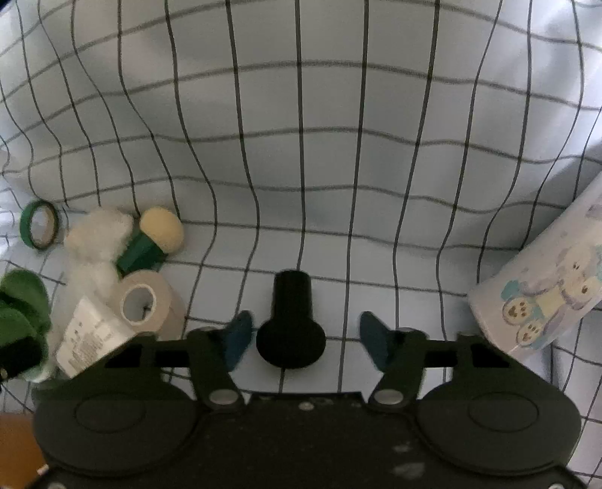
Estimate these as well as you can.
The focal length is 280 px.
Tell me the distance between the camera and the spot at pixel column 154, row 274. Give it in mm.
Answer: I'd say 180 mm.
Judging by depth only, is the spot at pixel column 333, row 26 nearer to the viewer than the spot at pixel column 110, row 123?
Answer: Yes
What's the additional depth of the spot at pixel column 533, row 261 compared with the spot at pixel column 288, row 14, in mm?
Answer: It's 24 mm farther away.
